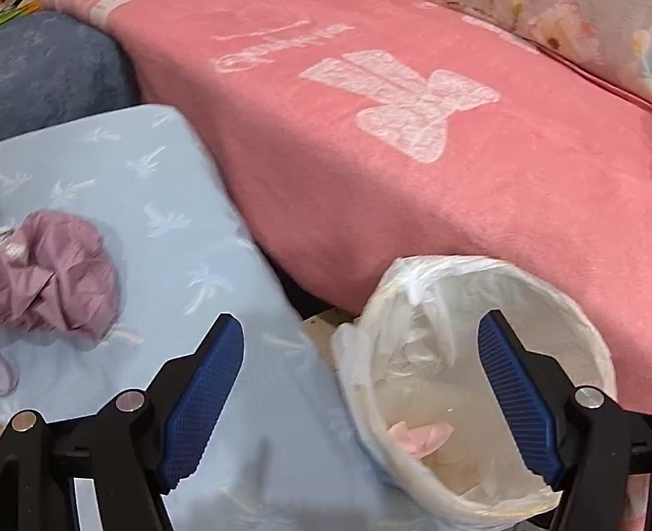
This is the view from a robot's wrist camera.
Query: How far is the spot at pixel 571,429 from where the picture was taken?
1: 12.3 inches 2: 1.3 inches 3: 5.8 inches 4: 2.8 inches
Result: 4
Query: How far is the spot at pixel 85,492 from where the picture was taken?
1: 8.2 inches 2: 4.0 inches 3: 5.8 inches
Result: 1
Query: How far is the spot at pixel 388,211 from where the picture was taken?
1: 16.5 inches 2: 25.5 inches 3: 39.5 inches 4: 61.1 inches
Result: 1
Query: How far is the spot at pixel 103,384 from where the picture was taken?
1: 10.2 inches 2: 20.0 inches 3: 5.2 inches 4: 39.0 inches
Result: 1
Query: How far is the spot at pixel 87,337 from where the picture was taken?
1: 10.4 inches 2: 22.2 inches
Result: 1
